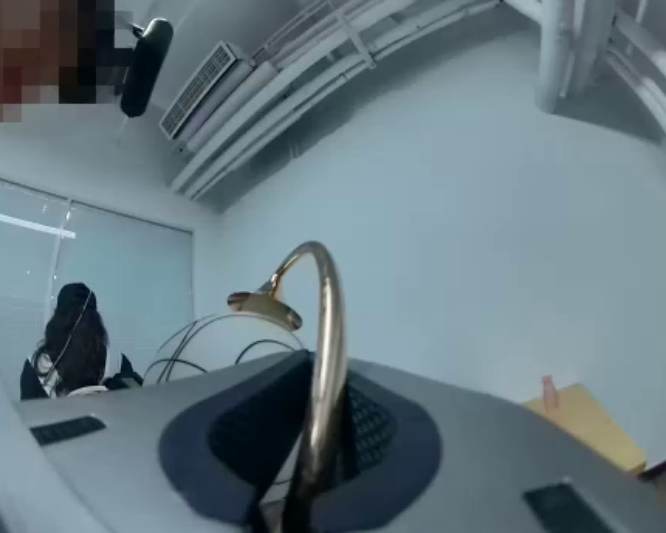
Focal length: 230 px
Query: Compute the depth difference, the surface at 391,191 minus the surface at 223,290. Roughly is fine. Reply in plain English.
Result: I'd say -2 feet.
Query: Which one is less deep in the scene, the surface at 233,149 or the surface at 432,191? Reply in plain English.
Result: It's the surface at 432,191.
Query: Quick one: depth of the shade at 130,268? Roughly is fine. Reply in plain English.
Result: About 5 feet from the camera.
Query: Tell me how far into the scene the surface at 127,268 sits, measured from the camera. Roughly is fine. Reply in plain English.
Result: It's roughly 5 feet from the lens.
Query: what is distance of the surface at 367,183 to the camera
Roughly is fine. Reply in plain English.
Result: It's 5 feet away.
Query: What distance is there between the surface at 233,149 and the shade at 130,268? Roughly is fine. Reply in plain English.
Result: roughly 4 feet
